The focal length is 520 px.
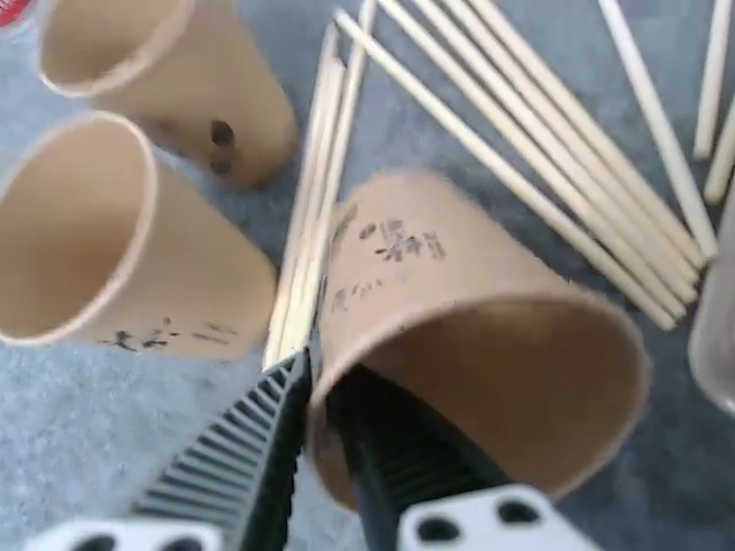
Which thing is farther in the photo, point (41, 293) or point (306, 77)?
point (306, 77)

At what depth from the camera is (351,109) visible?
0.742 feet

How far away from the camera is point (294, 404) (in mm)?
112

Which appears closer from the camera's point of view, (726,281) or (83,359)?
(726,281)

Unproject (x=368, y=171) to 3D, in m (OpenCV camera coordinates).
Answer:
(0.006, -0.040, 0.215)

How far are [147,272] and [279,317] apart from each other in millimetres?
64

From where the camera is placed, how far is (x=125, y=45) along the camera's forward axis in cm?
21.9

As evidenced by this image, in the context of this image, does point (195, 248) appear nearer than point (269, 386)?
No

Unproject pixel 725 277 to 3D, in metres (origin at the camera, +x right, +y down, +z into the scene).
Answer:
(0.110, 0.002, 0.155)

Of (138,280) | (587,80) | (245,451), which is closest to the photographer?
(245,451)

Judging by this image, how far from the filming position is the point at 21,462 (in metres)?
0.228

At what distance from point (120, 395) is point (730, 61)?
0.857 feet

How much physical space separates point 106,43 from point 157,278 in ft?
0.396

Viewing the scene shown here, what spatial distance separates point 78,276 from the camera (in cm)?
19.2

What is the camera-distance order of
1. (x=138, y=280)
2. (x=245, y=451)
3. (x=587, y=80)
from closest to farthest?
1. (x=245, y=451)
2. (x=138, y=280)
3. (x=587, y=80)

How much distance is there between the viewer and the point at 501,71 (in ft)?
0.677

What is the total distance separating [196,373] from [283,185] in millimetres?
87

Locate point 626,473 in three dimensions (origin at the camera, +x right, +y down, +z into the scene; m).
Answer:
(0.078, 0.059, 0.151)

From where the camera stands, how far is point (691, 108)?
0.577 feet

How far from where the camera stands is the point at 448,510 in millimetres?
77

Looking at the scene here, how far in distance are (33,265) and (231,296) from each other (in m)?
0.067

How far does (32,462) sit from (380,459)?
200mm

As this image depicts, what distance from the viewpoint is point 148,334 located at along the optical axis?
163 millimetres
